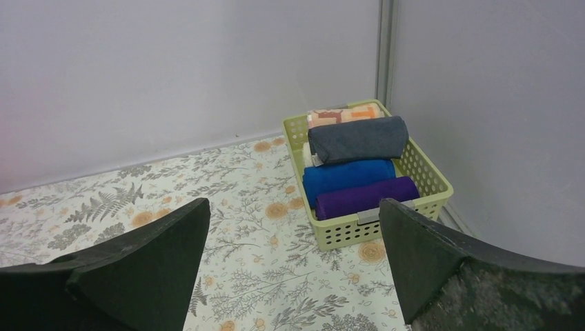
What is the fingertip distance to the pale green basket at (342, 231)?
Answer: Roughly 30.4 centimeters.
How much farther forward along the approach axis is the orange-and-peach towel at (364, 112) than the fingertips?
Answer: It's 35.0 centimeters.
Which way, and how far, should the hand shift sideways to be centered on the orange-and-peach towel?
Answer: Close to 12.7 centimeters to the right.
